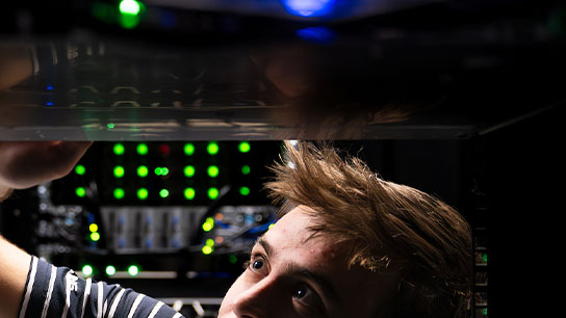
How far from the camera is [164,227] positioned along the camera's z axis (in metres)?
1.10

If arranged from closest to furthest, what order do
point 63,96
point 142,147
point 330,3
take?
point 330,3
point 63,96
point 142,147

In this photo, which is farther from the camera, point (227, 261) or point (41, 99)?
point (227, 261)

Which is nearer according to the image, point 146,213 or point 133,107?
point 133,107

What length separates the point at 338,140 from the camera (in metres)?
1.07

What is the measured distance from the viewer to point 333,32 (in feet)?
1.67

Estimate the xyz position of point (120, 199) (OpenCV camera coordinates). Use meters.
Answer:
(-0.22, 0.05, 1.09)

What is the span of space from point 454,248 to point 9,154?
2.06ft

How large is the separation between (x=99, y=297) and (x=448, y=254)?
1.63 ft

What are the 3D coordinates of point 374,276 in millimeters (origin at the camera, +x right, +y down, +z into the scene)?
(124, 165, 1197)

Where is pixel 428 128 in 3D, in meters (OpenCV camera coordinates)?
(0.15, -0.03, 0.93)

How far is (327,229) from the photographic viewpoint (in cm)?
117

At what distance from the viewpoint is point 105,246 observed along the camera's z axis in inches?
43.1

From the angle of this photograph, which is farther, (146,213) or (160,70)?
(146,213)

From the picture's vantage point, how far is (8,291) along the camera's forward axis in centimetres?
117

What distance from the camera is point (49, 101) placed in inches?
28.6

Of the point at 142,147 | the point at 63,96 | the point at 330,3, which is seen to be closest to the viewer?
the point at 330,3

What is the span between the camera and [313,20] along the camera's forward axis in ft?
1.63

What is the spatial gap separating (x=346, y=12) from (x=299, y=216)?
67cm

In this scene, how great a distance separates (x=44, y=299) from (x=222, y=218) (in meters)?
0.30

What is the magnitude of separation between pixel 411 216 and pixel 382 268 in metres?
0.09

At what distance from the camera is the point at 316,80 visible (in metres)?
0.66

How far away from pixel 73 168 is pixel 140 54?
1.73 ft
